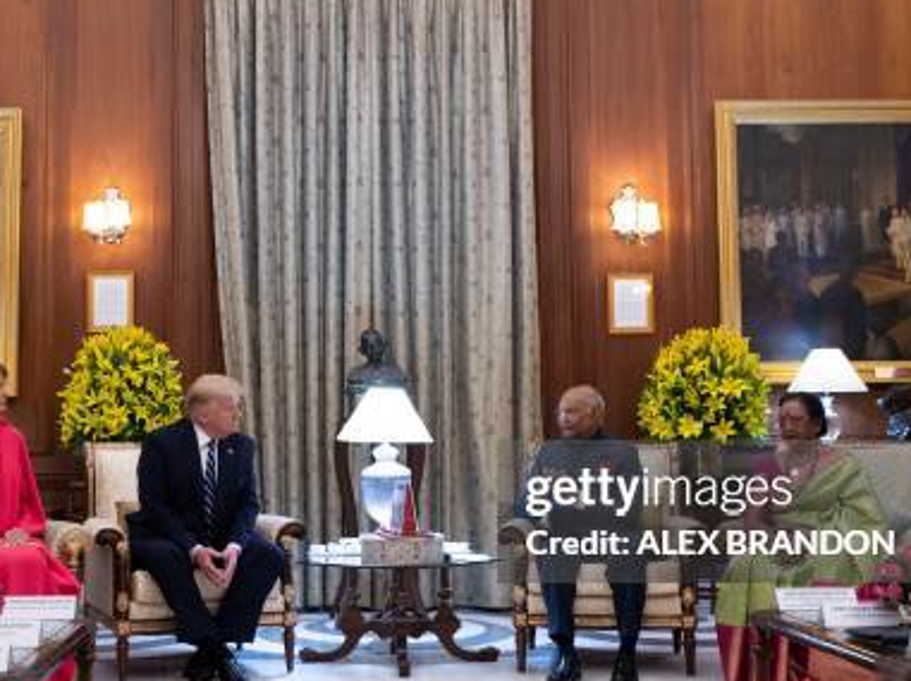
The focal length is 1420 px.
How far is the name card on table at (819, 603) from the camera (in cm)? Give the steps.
Endpoints: (774, 602), (857, 602)
Physical span ≈ 27.2 cm
Span in pixels = 857 − 774 = 83 px
Depth = focal length × physical span / span in pixels = 1420 × 27.2 / 83 = 465.3 cm
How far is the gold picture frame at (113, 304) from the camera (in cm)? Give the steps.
Endpoints: (110, 271), (110, 327)
Physical span ≈ 33.8 cm
Span in pixels = 327 − 271 = 56 px
Depth = focal length × physical span / span in pixels = 1420 × 33.8 / 56 = 857.1 cm
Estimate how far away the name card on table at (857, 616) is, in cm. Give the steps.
Endpoints: (822, 618), (899, 613)
Physical span ≈ 23.7 cm
Span in pixels = √((899 − 822)² + (618 − 613)²) = 77 px
Depth = focal length × physical span / span in pixels = 1420 × 23.7 / 77 = 437.1 cm
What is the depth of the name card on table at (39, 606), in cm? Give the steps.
Endpoints: (1, 608), (78, 608)
Physical span ≈ 25.1 cm
Span in pixels = 78 − 1 = 77 px
Depth = focal length × physical span / span in pixels = 1420 × 25.1 / 77 = 462.9 cm
